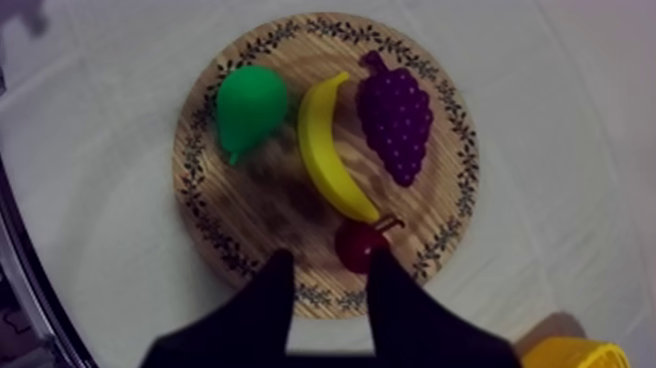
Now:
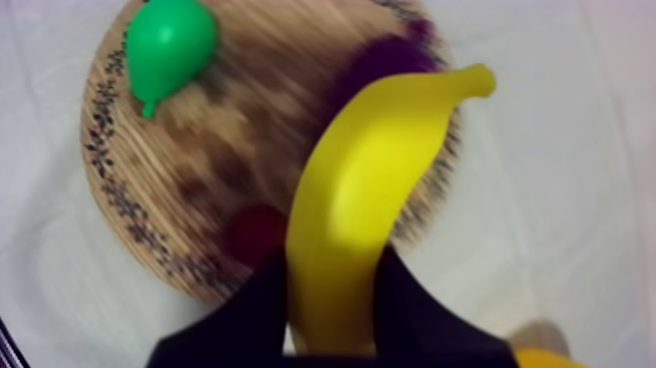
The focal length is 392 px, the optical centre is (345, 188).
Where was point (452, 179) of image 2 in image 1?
[476, 199]
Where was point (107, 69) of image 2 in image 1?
[193, 126]
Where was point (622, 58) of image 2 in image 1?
[604, 85]
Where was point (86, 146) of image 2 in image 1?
[180, 191]
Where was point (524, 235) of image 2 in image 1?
[537, 240]
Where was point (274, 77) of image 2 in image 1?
[334, 129]
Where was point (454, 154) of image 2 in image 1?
[476, 180]
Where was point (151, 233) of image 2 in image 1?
[244, 260]
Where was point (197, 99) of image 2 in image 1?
[273, 150]
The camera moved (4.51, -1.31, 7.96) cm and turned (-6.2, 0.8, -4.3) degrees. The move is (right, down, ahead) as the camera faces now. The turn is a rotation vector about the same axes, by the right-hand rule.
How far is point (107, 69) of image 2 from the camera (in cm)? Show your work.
Match in image 1: (193, 126)
Lens distortion: too large to triangulate
Estimated depth ≈ 25.2 cm
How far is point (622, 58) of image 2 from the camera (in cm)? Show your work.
Match in image 1: (604, 85)
Lens distortion: too large to triangulate
Estimated depth ≈ 36.0 cm
